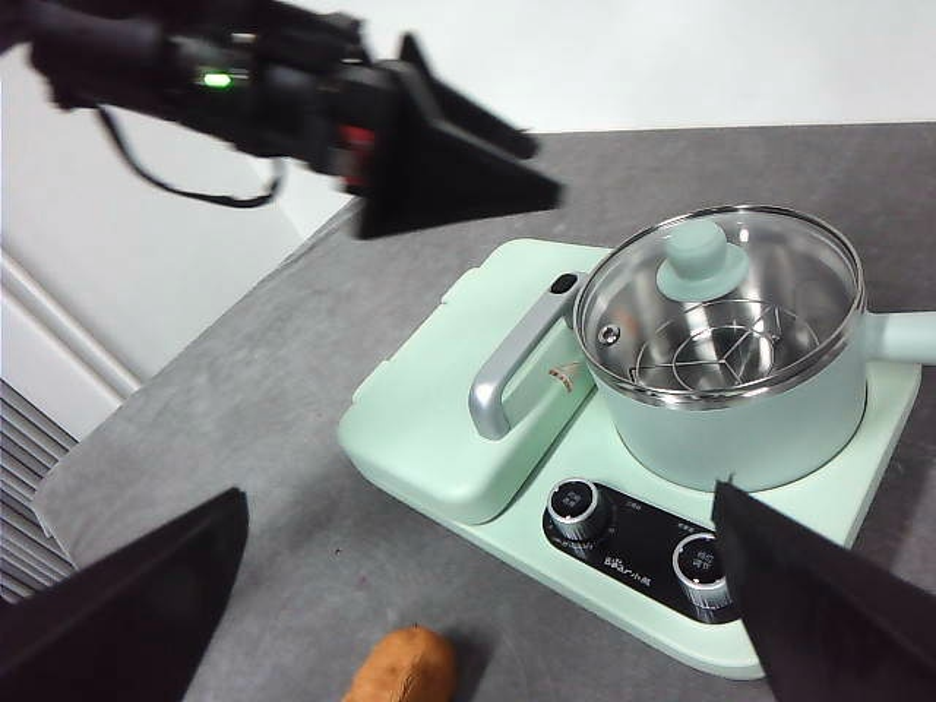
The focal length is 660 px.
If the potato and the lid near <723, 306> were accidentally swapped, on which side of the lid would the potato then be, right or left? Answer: Right.
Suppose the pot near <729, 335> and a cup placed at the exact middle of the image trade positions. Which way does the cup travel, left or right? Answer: Right.
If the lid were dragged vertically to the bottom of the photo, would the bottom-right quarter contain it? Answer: Yes.
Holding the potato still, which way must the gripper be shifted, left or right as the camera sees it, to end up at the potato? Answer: Left.
